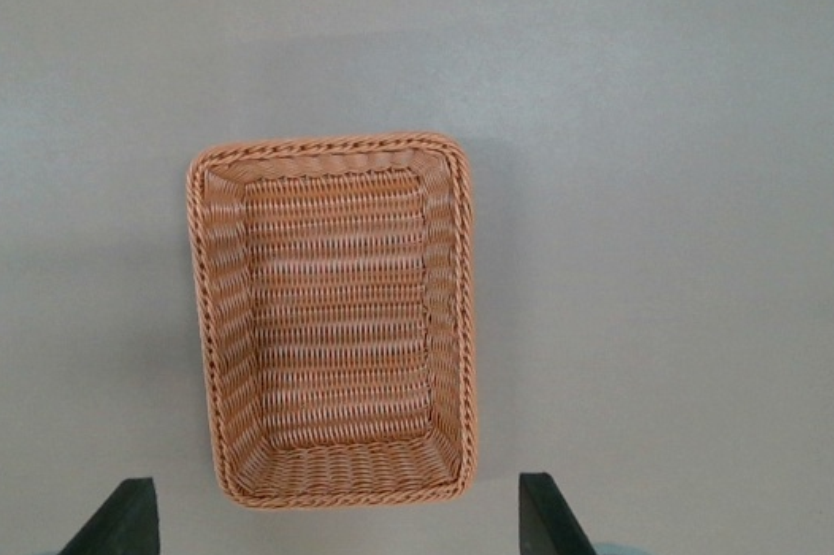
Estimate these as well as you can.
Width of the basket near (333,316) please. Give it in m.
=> 0.24 metres
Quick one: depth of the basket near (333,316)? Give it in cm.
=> 60 centimetres
